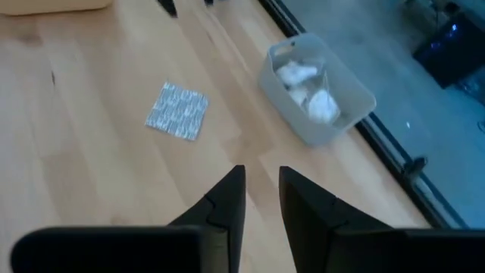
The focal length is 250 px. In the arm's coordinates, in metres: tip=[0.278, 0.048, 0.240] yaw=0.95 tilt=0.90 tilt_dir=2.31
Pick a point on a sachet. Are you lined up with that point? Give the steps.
Sachet: pixel (177, 111)
Spot straight below the gripper: (198, 241)
Gap right in the picture ≈ -0.055 m
Gap up in the picture ≈ 0.197 m
Picture right, in the arm's axes = (cos(yaw), sin(yaw)) = (cos(0.95), sin(0.95)) = (0.582, 0.813)
Picture up, in the arm's axes = (-sin(yaw), cos(yaw)) = (-0.813, 0.582)
Move = gap right * picture right + gap up * picture up = -0.055 * (0.582, 0.813) + 0.197 * (-0.813, 0.582) = (-0.192, 0.070) m
Goal = tip + move = (0.278, 0.048) + (-0.192, 0.070) = (0.086, 0.118) m
Length of the move = sqrt((-0.192)^2 + 0.070^2) = 0.204 m
Lined up (within 0.02 m)? 0.204 >= 0.02, so no
